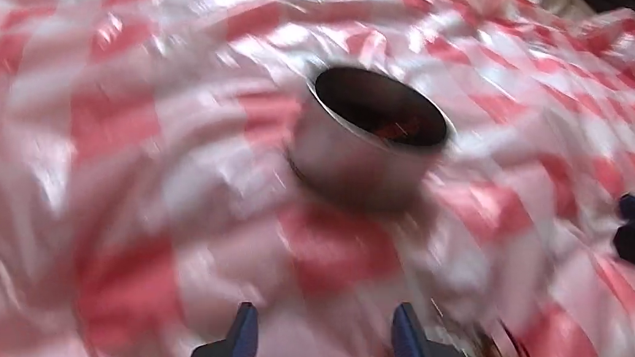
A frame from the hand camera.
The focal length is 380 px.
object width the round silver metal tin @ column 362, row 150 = 8.2 cm
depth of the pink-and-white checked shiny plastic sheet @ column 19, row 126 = 16.2 cm
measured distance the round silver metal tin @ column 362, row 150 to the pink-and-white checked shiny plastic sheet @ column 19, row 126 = 20.0 cm
